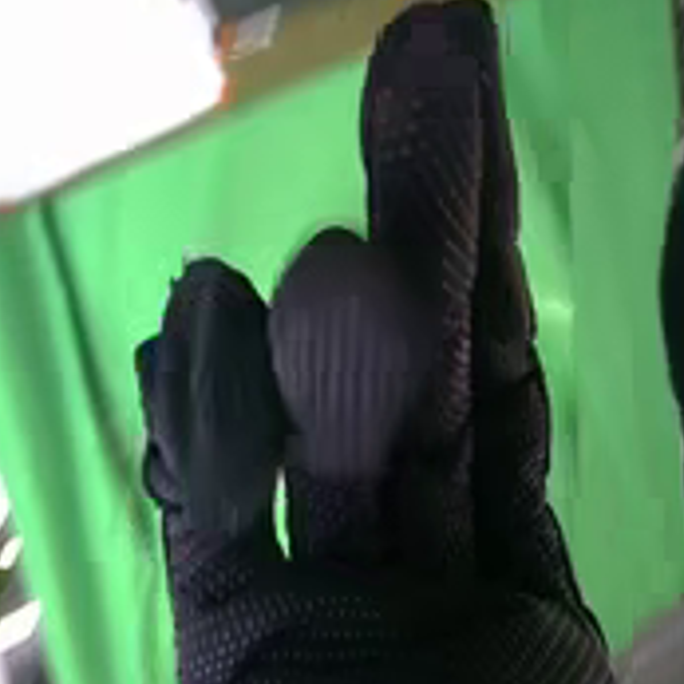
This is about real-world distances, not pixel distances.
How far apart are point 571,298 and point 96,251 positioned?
51.25 inches

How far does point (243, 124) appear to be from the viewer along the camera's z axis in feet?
3.848

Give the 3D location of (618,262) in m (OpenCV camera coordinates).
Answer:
(0.803, -0.128, 1.219)

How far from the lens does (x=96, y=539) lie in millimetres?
1295

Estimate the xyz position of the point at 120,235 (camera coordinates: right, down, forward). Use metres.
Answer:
(-0.571, -0.157, 1.204)

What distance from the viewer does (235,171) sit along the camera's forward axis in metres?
1.181

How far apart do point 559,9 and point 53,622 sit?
167.1cm

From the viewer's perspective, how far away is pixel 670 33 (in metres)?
1.129

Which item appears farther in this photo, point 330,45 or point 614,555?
point 614,555

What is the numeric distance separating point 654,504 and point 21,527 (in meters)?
1.851

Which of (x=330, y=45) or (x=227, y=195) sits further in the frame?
(x=227, y=195)

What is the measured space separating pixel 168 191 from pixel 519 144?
3.134 feet

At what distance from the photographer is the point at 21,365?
1.229 metres

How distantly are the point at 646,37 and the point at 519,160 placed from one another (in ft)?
1.285

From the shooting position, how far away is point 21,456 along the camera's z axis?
1247 millimetres

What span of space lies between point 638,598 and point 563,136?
90.2 cm

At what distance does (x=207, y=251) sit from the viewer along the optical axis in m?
1.197

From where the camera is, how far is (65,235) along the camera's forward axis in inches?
48.02

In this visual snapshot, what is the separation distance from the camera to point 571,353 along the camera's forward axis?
4.173 ft

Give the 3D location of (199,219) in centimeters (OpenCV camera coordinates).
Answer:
(-36.8, -18.1, 119.2)

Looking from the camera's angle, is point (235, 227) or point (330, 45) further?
point (235, 227)
